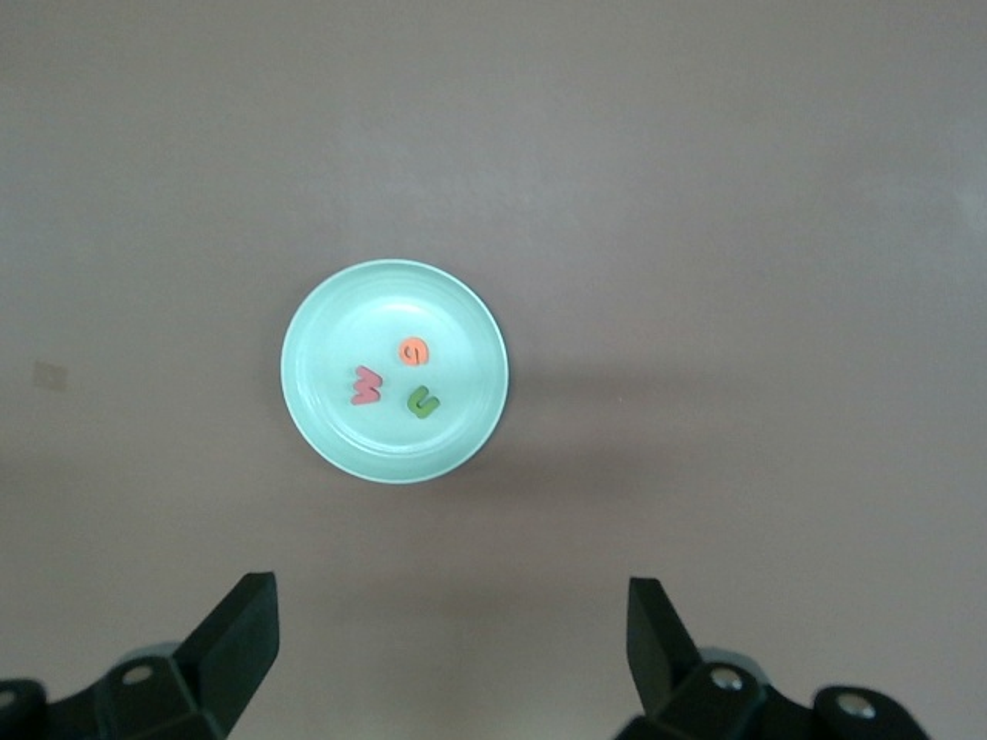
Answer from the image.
> For this frame, decide whether the end effector is aligned with the green plate located at (x=457, y=316) to within 5 cm. Answer yes or no.
no
> what's the forward distance to the green plate located at (x=457, y=316) from the fingertips along the gripper's axis
37.9 cm
